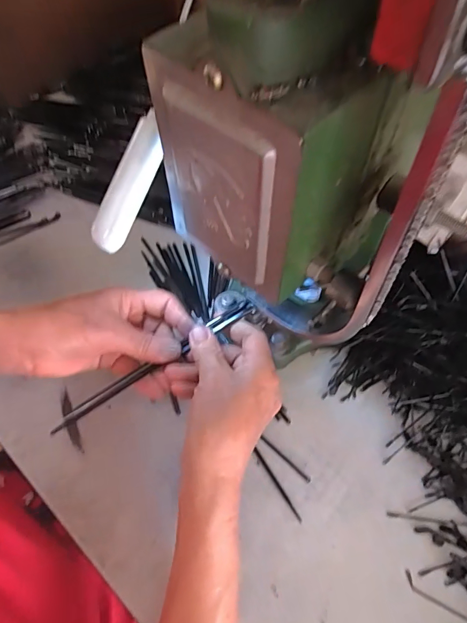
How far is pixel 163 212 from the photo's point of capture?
1.548ft

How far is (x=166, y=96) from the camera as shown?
17.6 centimetres

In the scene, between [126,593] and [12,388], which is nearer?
[126,593]

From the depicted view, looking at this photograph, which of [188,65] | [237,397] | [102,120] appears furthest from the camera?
[102,120]

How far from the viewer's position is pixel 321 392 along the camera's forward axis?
14.29 inches

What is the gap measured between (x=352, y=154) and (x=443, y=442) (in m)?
0.272

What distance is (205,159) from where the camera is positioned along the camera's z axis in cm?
18.4

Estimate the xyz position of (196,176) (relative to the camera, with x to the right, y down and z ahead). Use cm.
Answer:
(-1.9, -6.9, 20.2)

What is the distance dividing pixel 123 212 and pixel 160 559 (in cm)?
25.5

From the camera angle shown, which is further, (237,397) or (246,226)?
(237,397)

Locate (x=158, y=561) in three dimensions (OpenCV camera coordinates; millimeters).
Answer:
(-56, 188, 303)

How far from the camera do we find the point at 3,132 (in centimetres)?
53.3

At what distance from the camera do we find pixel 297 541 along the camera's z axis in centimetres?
30.5

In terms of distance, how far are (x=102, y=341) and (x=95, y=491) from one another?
0.419 ft

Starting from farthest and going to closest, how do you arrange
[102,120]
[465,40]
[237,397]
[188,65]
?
1. [102,120]
2. [237,397]
3. [188,65]
4. [465,40]

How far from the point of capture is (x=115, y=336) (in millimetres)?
302

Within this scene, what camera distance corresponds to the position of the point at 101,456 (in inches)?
13.50

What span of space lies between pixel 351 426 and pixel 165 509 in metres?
0.171

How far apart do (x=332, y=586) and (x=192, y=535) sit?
133mm

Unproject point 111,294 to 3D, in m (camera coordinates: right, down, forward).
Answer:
(-0.096, -0.014, 0.316)

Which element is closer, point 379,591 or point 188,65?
point 188,65

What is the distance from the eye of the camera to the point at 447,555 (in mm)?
295

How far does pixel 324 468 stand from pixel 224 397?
12.9 cm
